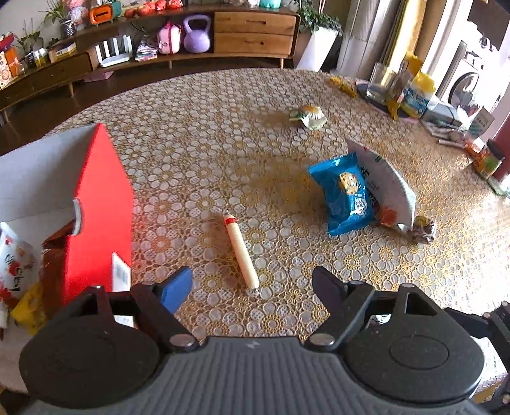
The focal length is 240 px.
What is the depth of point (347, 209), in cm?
23.8
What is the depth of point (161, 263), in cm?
22.1
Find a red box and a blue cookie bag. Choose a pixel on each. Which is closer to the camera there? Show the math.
Red box: pixel (99, 204), depth ≈ 16.0 cm
Blue cookie bag: pixel (346, 195), depth ≈ 23.7 cm
Depths: 16.0 < 23.7
Answer: red box
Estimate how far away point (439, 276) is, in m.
0.233
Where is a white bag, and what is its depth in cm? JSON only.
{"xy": [386, 188], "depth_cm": 24.5}
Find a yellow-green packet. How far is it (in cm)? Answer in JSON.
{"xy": [307, 116], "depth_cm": 32.3}
